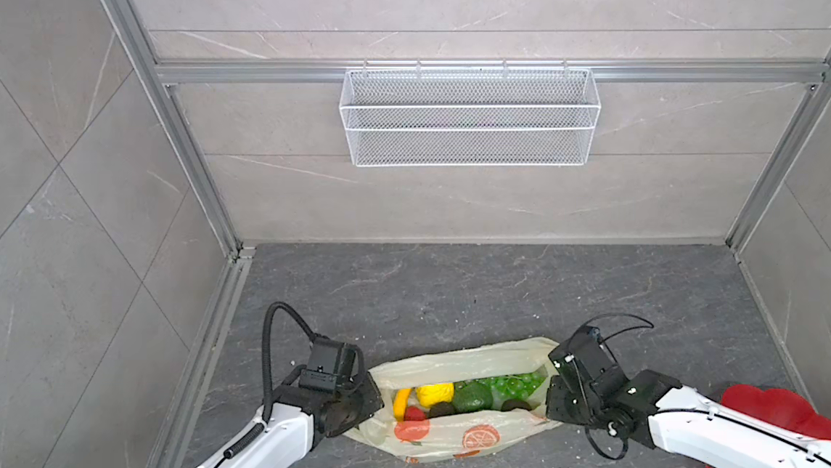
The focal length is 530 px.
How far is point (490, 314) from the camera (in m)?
1.105
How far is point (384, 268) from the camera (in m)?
1.185
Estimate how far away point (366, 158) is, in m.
0.974
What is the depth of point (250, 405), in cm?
97.7
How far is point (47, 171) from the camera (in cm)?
72.5
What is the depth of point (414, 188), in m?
1.159
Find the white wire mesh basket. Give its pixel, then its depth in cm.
(383, 123), 90.3 cm
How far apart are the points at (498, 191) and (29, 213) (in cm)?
80.7
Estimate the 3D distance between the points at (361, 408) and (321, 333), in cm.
31.1
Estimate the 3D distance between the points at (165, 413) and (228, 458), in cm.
62.8
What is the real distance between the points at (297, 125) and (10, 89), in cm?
44.9
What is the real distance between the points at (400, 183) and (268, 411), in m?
0.677
